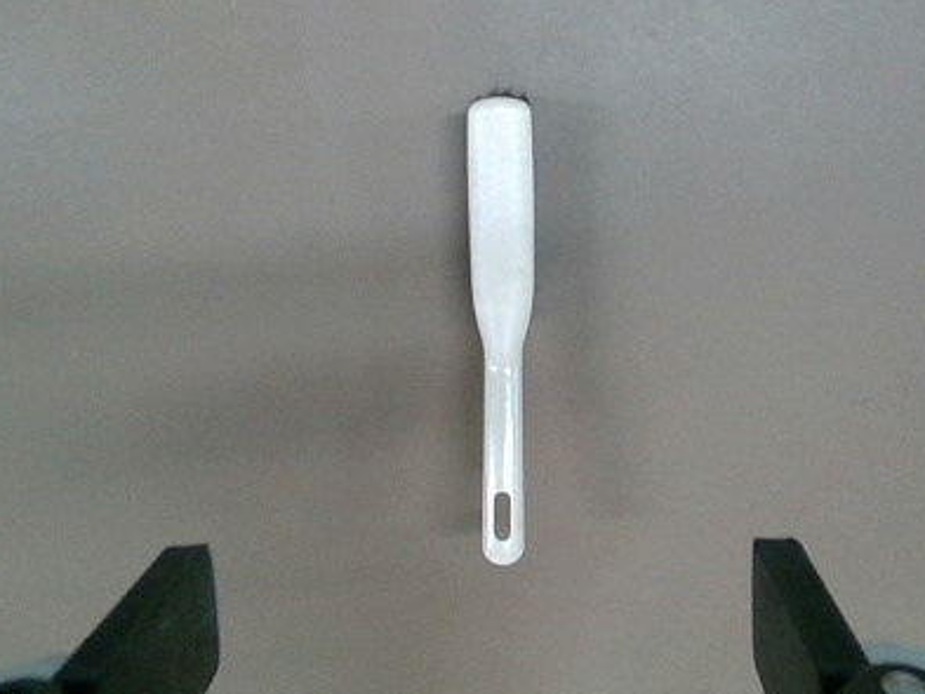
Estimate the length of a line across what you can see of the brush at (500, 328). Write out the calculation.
Real size ≈ 27.8 cm
Edge pixels: (500, 95), (500, 565)
Size in pixels = 565 - 95 = 470 px
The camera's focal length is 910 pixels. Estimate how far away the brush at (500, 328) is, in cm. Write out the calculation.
Depth = focal length × real size / size in pixels = 910 × 27.8 / 470 = 53.8 cm
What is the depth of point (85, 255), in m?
0.60
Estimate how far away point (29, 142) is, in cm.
59.1
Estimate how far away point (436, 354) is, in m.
0.61
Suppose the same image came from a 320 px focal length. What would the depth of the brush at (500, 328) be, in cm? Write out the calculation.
Depth = focal length × real size / size in pixels = 320 × 27.8 / 470 = 18.9 cm
